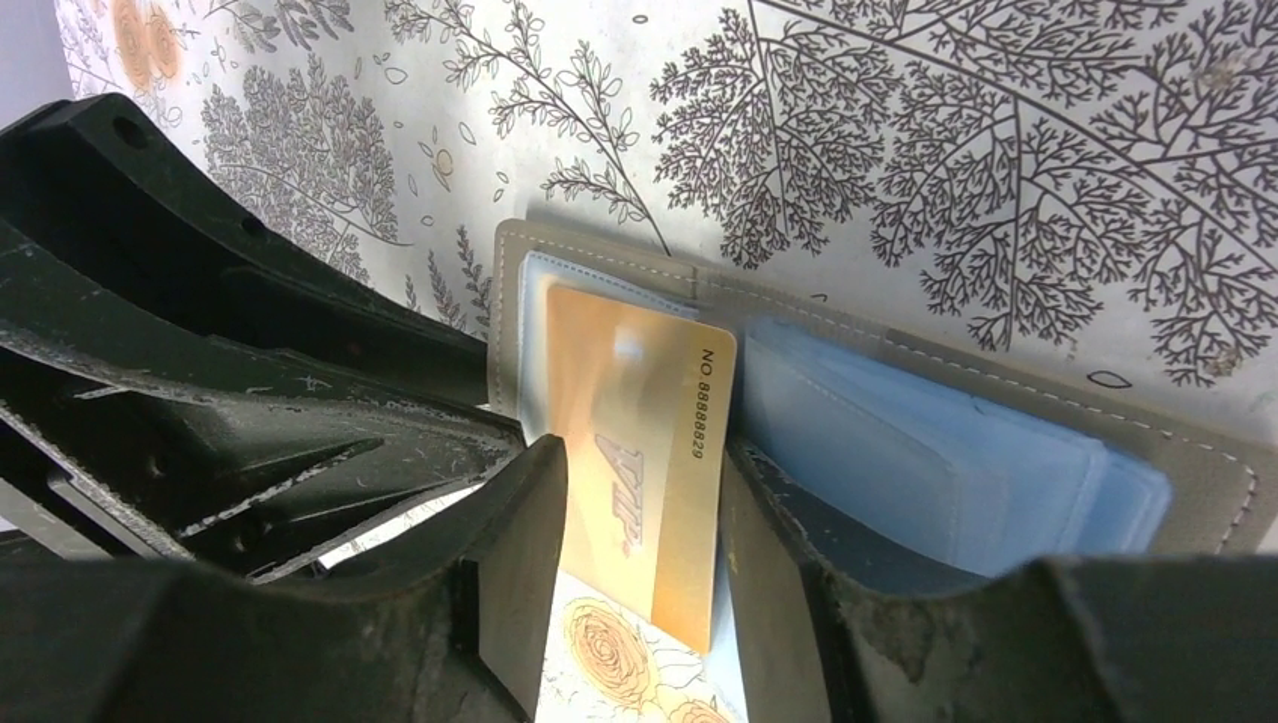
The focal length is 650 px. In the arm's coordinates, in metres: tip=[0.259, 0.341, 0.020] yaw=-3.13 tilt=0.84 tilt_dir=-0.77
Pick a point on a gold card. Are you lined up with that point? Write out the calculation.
Gold card: at (641, 365)
Going straight down, the gripper lands at: (648, 445)
Offset right in the image ≈ -0.002 m
Offset up in the image ≈ 0.019 m
Image right, in the arm's axes = (cos(yaw), sin(yaw)) = (cos(-3.13), sin(-3.13)) = (-1.000, -0.012)
Image up, in the arm's axes = (-sin(yaw), cos(yaw)) = (0.012, -1.000)
Move = offset right · image right + offset up · image up = -0.002 · (-1.000, -0.012) + 0.019 · (0.012, -1.000) = (0.002, -0.019) m
Target = tip + move = (0.259, 0.341) + (0.002, -0.019) = (0.261, 0.322) m
Distance to move = √(0.002² + (-0.019)²) = 0.019 m
Lined up (within 0.02 m)? 0.019 < 0.02, so yes
